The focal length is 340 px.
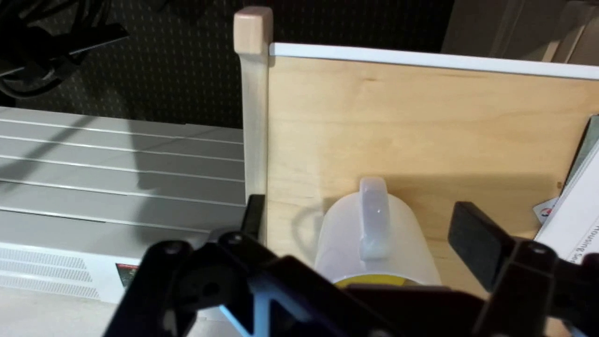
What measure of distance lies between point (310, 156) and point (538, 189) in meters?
0.191

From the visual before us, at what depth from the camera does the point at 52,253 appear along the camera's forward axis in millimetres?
550

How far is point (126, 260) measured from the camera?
0.540 m

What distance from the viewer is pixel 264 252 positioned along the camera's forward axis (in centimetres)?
10.8

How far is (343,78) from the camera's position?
0.250 meters

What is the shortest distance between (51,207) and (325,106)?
60.7cm

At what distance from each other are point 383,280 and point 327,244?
0.053 m

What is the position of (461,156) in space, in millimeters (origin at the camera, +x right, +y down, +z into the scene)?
(130, -12, 276)

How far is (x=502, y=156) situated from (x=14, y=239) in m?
0.694

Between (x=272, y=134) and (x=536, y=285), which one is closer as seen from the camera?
(x=536, y=285)

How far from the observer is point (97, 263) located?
0.550 meters

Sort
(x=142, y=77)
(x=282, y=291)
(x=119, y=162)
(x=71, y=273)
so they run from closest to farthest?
(x=282, y=291) → (x=71, y=273) → (x=119, y=162) → (x=142, y=77)

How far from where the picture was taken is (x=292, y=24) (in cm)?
91.9

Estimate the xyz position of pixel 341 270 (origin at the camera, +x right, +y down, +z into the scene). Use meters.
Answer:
(0.028, 0.067, 0.230)

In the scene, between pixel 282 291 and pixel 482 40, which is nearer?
pixel 282 291

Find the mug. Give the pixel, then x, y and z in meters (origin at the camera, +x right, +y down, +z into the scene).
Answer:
(376, 231), at (0.051, 0.041, 0.231)

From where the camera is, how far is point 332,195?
0.309 m

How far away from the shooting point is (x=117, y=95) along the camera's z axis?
1118mm
